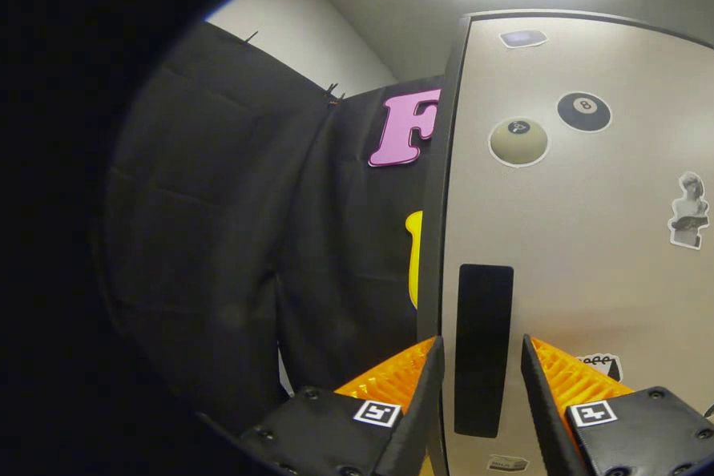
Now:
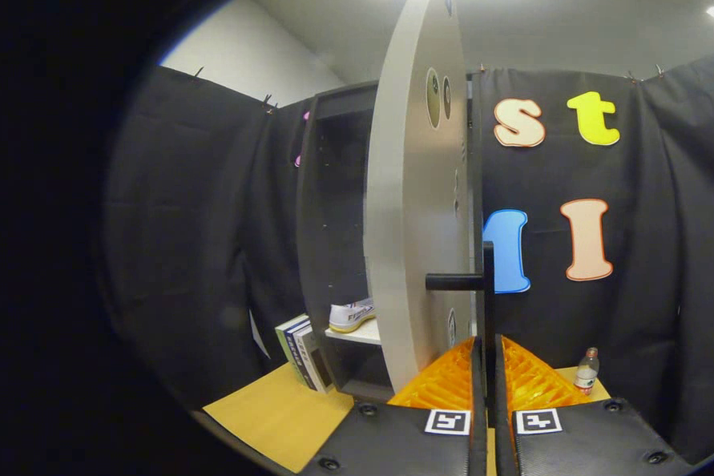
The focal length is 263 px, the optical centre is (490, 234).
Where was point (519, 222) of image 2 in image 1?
hidden
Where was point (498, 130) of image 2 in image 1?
hidden
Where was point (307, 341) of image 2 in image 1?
hidden
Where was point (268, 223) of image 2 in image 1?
[325, 229]
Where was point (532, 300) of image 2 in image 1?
hidden
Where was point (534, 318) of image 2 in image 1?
hidden
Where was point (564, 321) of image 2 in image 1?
hidden
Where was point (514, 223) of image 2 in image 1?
hidden
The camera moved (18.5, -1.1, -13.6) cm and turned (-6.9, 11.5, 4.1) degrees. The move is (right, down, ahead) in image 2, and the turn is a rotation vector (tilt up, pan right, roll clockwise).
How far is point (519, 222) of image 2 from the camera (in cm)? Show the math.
Match in image 1: hidden, so can't triangulate
Depth ≈ 71.0 cm
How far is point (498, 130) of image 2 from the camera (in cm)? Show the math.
Match in image 1: hidden, so can't triangulate
Depth ≈ 70.9 cm
